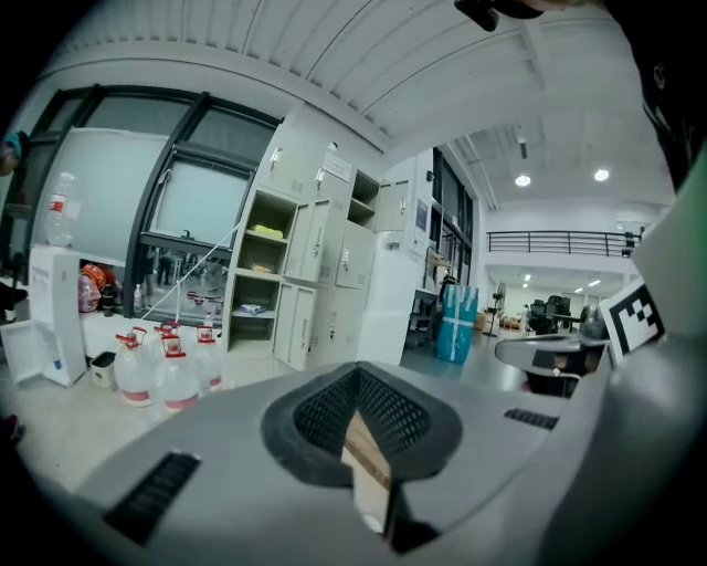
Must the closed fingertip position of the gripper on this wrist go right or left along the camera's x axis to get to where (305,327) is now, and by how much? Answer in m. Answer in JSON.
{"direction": "left", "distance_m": 0.223}

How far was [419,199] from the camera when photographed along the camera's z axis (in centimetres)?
209.1

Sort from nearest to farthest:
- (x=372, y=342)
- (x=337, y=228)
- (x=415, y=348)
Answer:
(x=337, y=228)
(x=372, y=342)
(x=415, y=348)

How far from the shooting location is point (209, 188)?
105.3 centimetres

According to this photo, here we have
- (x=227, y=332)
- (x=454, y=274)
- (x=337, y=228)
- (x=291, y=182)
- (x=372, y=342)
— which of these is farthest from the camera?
(x=454, y=274)

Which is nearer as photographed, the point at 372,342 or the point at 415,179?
the point at 372,342

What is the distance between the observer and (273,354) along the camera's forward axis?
0.817 metres

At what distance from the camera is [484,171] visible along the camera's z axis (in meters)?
3.158

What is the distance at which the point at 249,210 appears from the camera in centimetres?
70.8

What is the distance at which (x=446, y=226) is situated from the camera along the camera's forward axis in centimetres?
318.6

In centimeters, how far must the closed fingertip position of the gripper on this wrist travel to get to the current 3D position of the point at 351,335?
108.2

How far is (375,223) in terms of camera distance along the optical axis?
117.9 cm

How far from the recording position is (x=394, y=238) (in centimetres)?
135.6

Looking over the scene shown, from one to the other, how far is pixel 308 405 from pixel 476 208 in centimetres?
591.9

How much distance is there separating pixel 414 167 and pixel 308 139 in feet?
6.008

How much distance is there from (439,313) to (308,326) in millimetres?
1921

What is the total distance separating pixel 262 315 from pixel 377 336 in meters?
0.796

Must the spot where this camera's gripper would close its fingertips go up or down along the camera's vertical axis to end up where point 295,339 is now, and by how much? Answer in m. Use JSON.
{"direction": "down", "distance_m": 0.230}

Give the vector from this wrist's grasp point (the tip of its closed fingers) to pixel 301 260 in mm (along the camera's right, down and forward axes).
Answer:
(-260, -157, 683)

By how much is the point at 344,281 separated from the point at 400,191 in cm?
75.2

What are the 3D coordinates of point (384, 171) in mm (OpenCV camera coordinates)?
(374, -1262, 1698)

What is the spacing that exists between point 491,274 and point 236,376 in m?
6.409

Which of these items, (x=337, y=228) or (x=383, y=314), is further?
(x=383, y=314)

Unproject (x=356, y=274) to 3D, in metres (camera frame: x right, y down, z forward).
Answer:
(0.025, -0.045, 1.112)

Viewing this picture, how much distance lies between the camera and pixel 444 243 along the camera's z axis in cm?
327.9

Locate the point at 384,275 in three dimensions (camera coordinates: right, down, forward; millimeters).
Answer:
(237, -40, 1199)

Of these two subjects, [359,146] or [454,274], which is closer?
[359,146]
